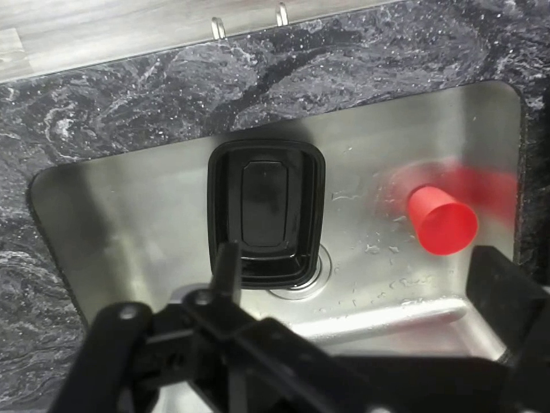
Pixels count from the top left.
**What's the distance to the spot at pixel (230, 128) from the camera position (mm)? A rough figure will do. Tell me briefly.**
The depth at the spot at pixel (230, 128) is 421mm.

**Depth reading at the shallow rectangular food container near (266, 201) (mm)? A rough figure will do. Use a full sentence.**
In camera coordinates, the shallow rectangular food container near (266, 201) has a depth of 604mm.

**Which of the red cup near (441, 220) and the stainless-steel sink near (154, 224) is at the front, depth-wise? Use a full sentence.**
Between the stainless-steel sink near (154, 224) and the red cup near (441, 220), the nearer to the camera turns out to be the red cup.

